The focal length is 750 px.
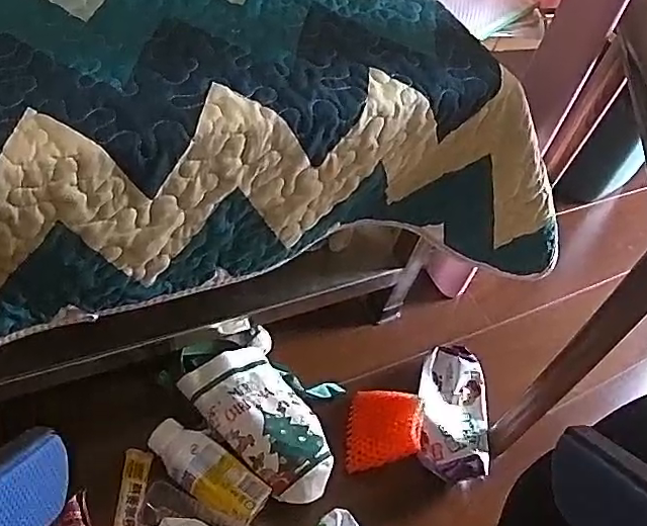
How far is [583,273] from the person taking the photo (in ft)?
3.702

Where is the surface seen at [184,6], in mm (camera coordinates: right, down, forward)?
(-125, -231, 649)

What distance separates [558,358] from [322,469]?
0.880 ft

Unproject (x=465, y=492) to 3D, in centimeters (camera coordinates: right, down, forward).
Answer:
(16.5, 26.5, 84.1)

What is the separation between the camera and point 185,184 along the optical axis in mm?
567

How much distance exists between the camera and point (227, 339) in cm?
83.7

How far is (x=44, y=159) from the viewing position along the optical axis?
49.1 cm

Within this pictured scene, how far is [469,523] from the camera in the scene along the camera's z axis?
81.4 centimetres

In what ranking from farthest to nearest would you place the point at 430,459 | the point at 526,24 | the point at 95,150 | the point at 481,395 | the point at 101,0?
the point at 526,24 → the point at 481,395 → the point at 430,459 → the point at 101,0 → the point at 95,150

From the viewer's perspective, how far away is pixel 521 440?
0.902 m

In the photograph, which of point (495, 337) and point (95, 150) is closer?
point (95, 150)

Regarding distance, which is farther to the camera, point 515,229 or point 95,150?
point 515,229

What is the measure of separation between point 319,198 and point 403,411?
29.2 centimetres

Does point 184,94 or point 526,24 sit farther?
point 526,24

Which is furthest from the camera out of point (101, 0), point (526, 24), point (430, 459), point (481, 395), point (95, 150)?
point (526, 24)

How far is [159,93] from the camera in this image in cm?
56.1

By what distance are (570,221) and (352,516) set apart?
2.227 ft

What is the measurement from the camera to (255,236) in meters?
0.664

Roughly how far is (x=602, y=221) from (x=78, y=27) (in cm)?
93.1

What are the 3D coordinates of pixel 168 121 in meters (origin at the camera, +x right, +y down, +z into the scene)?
(-0.114, -0.103, 0.543)

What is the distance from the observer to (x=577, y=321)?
105.7cm

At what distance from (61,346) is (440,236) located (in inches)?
16.50

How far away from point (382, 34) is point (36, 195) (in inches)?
14.35
